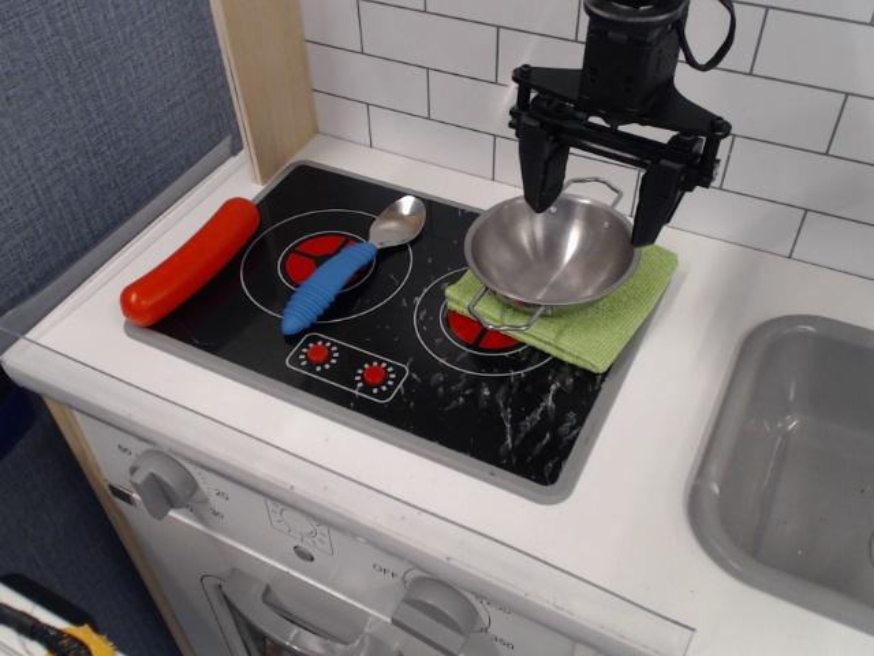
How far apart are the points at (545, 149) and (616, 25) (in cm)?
7.5
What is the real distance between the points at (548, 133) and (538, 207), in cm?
4.2
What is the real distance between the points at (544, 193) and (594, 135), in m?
0.04
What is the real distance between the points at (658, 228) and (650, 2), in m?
0.10
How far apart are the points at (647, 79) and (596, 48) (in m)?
0.03
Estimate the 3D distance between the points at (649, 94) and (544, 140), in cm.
5.2
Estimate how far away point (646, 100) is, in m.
0.36
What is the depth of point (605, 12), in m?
0.33
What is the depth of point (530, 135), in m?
0.39
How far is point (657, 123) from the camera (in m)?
0.36
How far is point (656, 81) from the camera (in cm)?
36.4
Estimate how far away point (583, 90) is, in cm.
36.5
